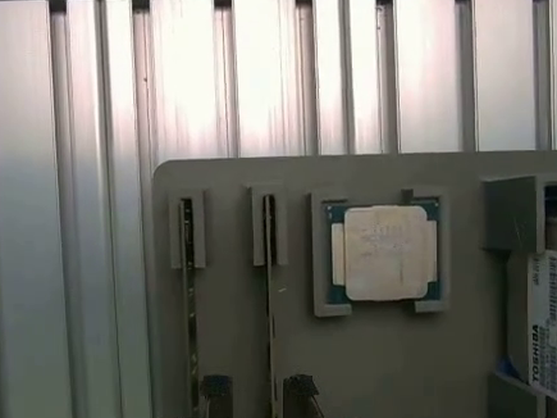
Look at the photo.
* **estimated depth of the CPU chip @ (383, 251):** 235 millimeters
* **the CPU chip @ (383, 251) → the grey fixture tray @ (435, 372) length:** 69 millimeters
* **distance the point at (409, 66) to the ram @ (269, 309):** 138 millimeters
* **the grey fixture tray @ (435, 372) depth:** 251 millimeters
* **depth of the ram @ (269, 309):** 234 millimeters
* **the point at (502, 280) camera range:** 256 millimeters
* **range to the point at (361, 345):** 246 millimeters
* **the point at (18, 178) depth value:** 234 millimeters
